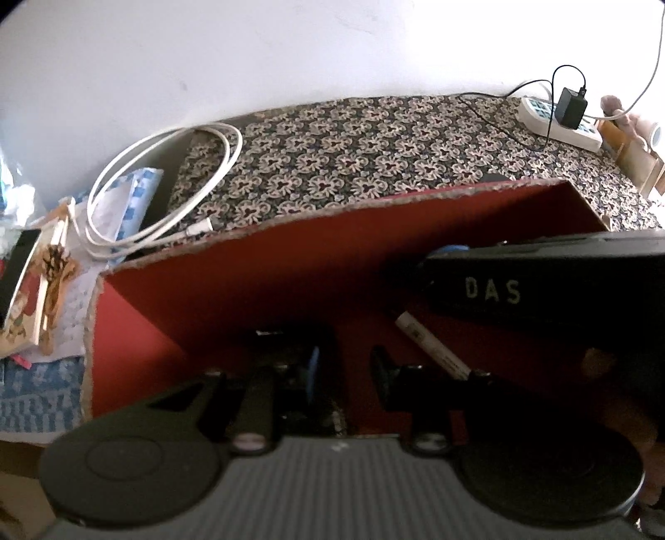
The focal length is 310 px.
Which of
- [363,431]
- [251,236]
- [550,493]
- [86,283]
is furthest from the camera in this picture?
[86,283]

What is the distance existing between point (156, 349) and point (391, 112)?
0.45 metres

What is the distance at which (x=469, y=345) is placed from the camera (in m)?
0.23

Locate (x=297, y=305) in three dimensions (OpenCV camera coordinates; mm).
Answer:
(-30, 19, 202)

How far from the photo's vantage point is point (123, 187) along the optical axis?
14.80 inches

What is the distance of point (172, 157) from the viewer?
1.379ft

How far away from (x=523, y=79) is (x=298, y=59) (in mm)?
451

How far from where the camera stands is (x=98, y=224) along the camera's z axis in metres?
0.33

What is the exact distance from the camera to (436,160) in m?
0.37

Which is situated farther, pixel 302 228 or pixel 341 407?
pixel 341 407

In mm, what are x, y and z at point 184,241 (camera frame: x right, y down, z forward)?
(-172, -38, 303)

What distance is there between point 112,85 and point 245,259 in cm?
47.7

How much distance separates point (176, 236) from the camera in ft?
0.96

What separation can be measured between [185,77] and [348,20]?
0.882 ft

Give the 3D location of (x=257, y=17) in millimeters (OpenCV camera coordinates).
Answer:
(-126, -380, 320)

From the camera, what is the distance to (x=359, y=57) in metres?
0.41

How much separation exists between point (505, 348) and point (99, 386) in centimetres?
27.5

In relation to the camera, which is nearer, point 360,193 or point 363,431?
point 363,431

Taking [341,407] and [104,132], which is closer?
[341,407]

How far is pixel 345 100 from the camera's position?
46.3 cm

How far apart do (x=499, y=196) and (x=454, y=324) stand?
11.6 centimetres

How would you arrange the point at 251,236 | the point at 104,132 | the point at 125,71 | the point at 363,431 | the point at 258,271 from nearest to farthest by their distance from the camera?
the point at 251,236 → the point at 258,271 → the point at 363,431 → the point at 125,71 → the point at 104,132

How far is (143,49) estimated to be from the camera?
0.981 ft
